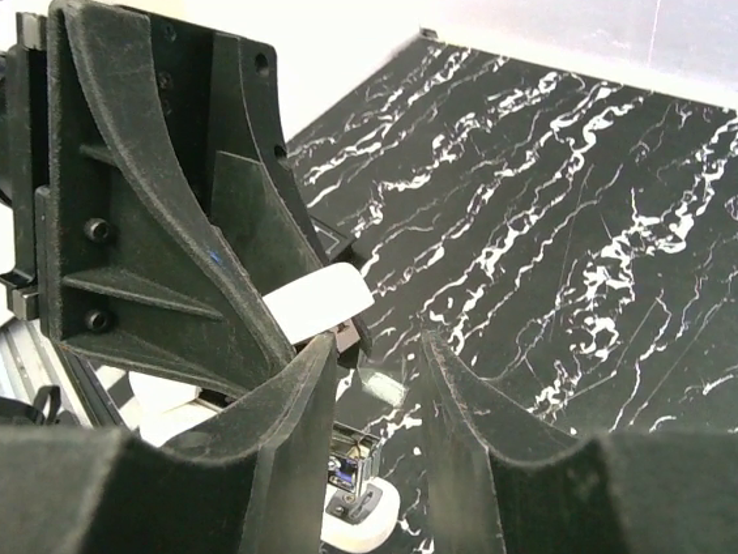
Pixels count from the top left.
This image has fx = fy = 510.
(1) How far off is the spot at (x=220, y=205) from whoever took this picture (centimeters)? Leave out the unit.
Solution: 18.9
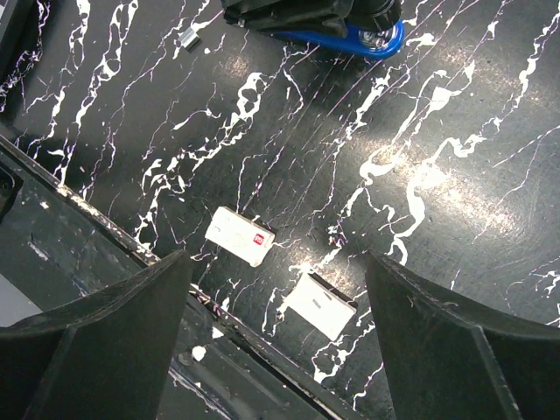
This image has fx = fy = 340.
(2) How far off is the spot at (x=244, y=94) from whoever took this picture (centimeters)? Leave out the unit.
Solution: 31.2
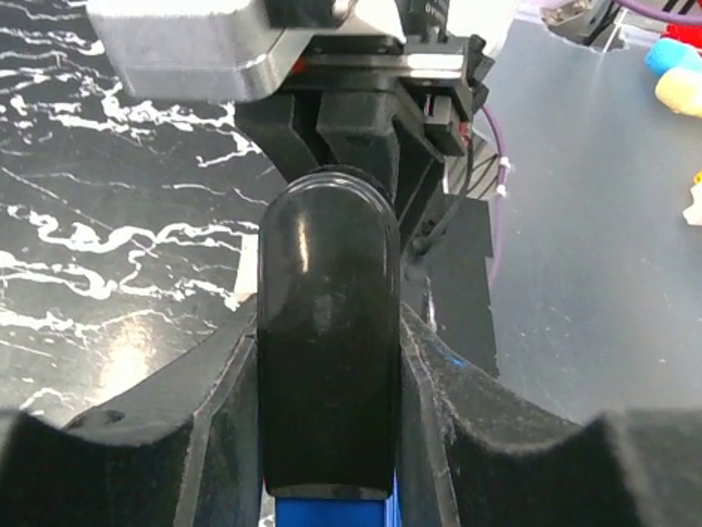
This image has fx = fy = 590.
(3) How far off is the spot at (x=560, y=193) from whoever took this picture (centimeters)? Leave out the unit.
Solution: 60.0
